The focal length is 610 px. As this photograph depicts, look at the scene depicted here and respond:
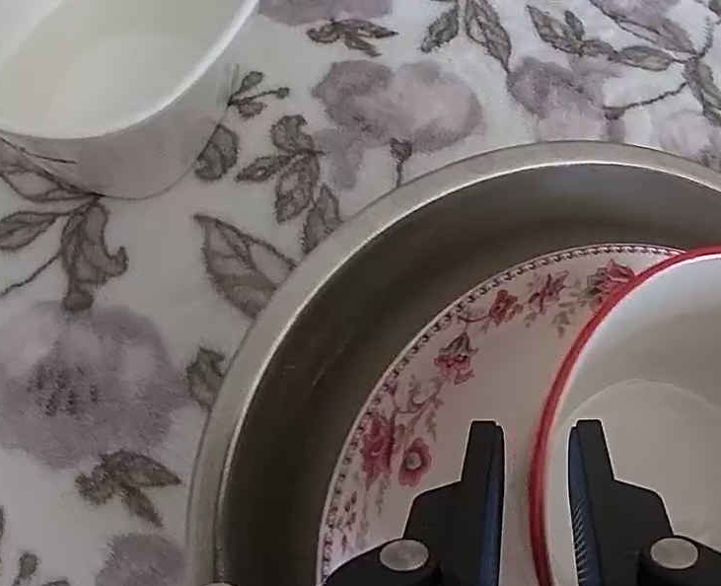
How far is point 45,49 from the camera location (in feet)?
0.701

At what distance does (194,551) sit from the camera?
4.89 inches

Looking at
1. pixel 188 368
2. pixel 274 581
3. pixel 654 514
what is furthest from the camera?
pixel 188 368

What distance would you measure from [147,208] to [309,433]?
118mm

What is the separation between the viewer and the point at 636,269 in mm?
158

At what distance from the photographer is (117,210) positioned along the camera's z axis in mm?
213

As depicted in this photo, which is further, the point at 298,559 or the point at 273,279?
the point at 273,279

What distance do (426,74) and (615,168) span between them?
108 millimetres

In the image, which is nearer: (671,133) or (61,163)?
(61,163)

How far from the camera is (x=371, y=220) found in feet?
0.503

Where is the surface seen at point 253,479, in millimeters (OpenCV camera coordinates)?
(-26, 42, 133)

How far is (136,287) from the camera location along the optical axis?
0.669ft

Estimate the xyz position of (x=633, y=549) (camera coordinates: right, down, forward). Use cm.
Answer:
(3.8, 3.8, 7.6)

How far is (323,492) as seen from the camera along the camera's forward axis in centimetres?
13.6

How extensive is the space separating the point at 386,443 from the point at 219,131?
14.2cm

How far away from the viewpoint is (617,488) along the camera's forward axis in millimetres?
90

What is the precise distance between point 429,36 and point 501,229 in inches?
5.19

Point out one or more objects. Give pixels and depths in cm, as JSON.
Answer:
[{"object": "white squarish bowl", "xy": [108, 39], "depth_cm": 23.7}, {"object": "round metal basin", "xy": [295, 316], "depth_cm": 14.3}, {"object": "floral plate", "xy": [433, 375], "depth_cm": 15.1}]
